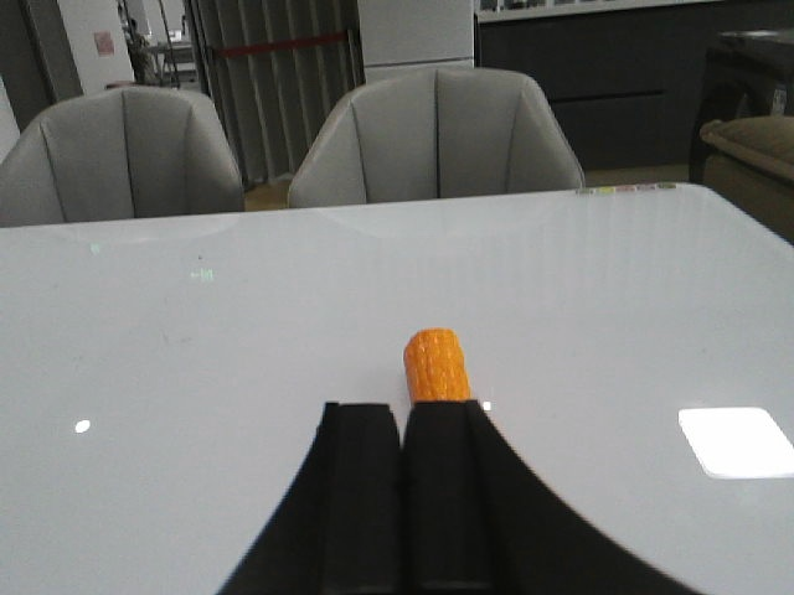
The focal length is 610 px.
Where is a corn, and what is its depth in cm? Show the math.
Position in the image: (437, 377)
Edge pixels: (405, 372), (463, 361)
Apparent size = √((463 − 405)² + (372 − 361)²) = 59 px
True size ≈ 4.1 cm
Distance from the camera = focal length × true size ÷ apparent size = 610 × 4.1 ÷ 59 = 42.4 cm
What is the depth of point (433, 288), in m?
0.63
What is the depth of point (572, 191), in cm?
90.5
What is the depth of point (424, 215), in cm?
86.4
